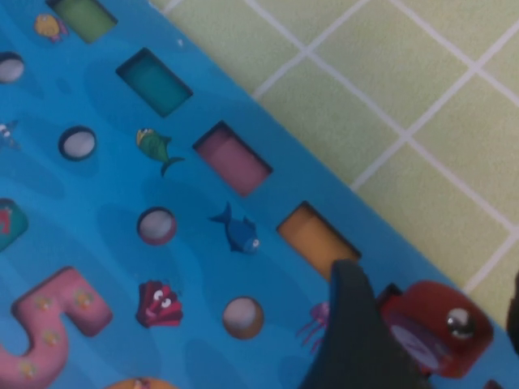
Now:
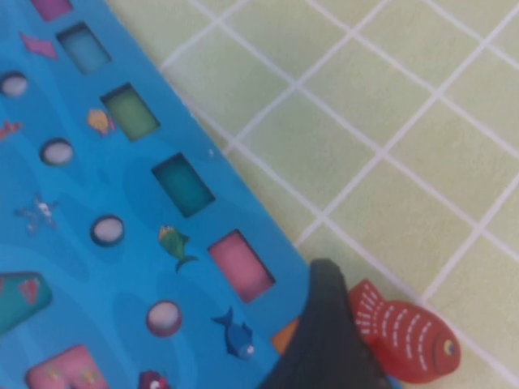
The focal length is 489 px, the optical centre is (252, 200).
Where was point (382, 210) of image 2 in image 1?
[476, 131]
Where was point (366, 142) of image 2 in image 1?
[458, 54]
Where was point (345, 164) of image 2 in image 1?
[434, 79]
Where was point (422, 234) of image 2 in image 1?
out of view
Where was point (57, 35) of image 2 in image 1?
out of view
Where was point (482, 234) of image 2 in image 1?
out of view
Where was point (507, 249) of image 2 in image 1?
out of view
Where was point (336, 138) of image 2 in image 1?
[424, 49]
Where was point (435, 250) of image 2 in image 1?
out of view
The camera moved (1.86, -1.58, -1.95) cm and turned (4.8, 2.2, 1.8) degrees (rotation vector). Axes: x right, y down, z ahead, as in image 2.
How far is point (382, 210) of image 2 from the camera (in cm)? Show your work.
In image 1: (476, 131)
Lens distortion: small
With the camera's turn undone = (476, 131) rotated by (-4.8, -2.2, -1.8) degrees = (450, 167)
Shift in x = 450 - 382 = 68 px
Pixels from centre = 450 - 252 = 198 px
Depth = (focal length * move right - pixels from centre * move ahead) / shift = (489 * 1.86 - 198 * (-1.95)) / 68 = (909.54 - (-386.1)) / 68 = 1295.64 / 68 = 19.1 cm
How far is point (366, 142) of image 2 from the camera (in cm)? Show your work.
In image 1: (458, 54)
Lens distortion: small
With the camera's turn undone = (458, 54) rotated by (-4.8, -2.2, -1.8) degrees = (428, 94)
Shift in x = 428 - 366 = 62 px
Pixels from centre = 428 - 252 = 176 px
Depth = (focal length * move right - pixels from centre * move ahead) / shift = (489 * 1.86 - 176 * (-1.95)) / 62 = (909.54 - (-343.2)) / 62 = 1252.74 / 62 = 20.2 cm
